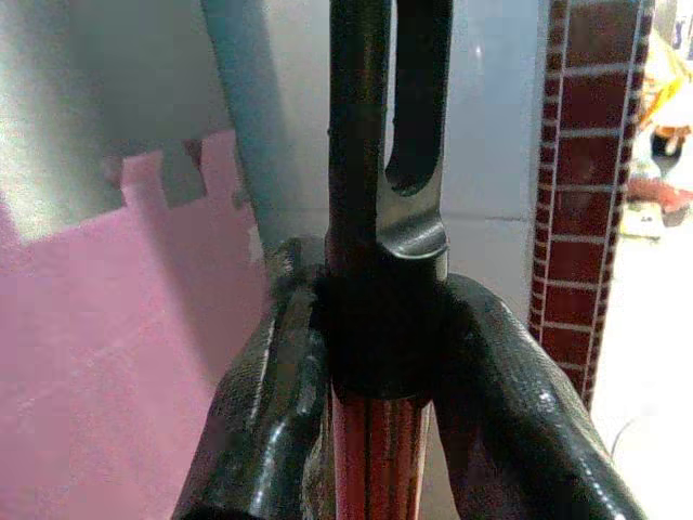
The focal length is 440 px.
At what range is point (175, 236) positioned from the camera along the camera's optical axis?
35.4cm

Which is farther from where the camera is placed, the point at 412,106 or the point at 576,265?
the point at 576,265

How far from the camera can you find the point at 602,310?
0.432 m

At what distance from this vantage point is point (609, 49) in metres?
0.332

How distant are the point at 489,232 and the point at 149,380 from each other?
334 mm

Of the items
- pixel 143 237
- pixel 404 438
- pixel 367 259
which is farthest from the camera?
pixel 143 237

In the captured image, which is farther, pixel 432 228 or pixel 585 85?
pixel 585 85

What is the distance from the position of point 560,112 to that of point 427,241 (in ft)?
1.167

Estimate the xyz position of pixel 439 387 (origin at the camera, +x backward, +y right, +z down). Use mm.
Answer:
(-80, 16, 24)

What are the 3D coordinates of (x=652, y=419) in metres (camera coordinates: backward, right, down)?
(-1.048, 0.721, 0.386)

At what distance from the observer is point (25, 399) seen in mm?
255

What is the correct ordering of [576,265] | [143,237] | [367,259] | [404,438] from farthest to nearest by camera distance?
[576,265] > [143,237] > [404,438] > [367,259]

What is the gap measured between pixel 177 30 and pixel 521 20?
0.273 m

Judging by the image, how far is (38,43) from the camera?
258mm

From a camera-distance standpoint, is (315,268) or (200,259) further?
(200,259)

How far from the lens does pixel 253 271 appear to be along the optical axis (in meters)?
0.451

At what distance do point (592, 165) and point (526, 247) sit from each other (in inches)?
3.78

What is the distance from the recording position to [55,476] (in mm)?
272

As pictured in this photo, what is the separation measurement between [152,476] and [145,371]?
0.275ft

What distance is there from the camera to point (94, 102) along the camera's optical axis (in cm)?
28.9

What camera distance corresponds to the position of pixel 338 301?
0.246ft

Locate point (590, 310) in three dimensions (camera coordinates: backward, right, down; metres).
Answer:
(-0.436, 0.239, 0.052)

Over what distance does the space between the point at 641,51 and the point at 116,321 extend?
0.425 metres
